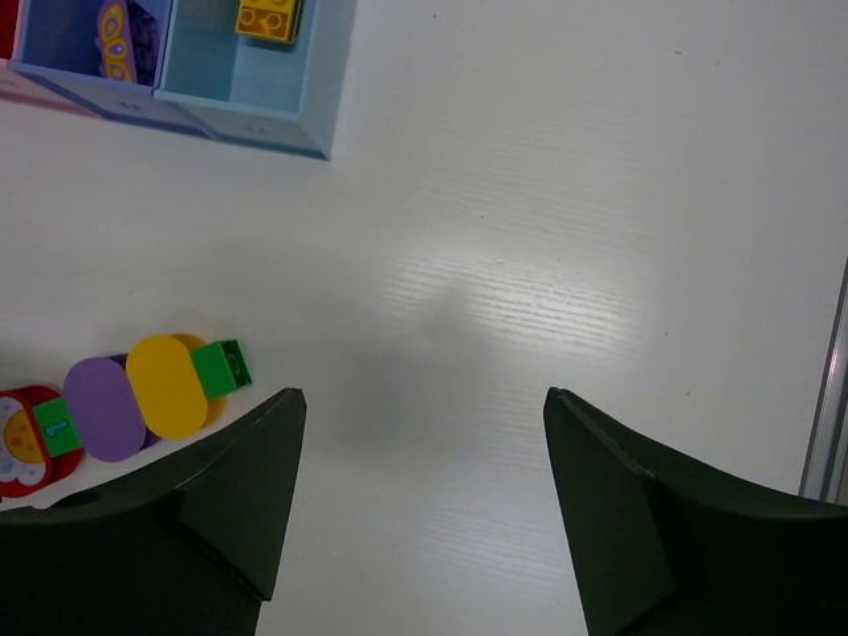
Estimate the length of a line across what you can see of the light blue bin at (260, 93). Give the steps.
Actual span ≈ 9.4 cm
Opposite edges: (166, 50), (342, 79)
Span in pixels = √((342 − 166)² + (79 − 50)²) = 178 px
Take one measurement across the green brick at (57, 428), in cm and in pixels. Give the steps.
Actual span ≈ 3.1 cm
Opposite edges: (47, 403), (66, 452)
Span in pixels = √((66 − 47)² + (452 − 403)²) = 53 px
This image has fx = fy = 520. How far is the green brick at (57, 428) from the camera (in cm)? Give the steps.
Depth = focal length × actual span / span in pixels = 520 × 3.1 / 53 = 30.4 cm
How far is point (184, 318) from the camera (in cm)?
33.3
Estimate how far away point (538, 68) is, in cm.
32.2
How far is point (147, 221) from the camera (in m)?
0.33
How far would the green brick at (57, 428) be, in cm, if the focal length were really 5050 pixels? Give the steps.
Depth = focal length × actual span / span in pixels = 5050 × 3.1 / 53 = 295.4 cm
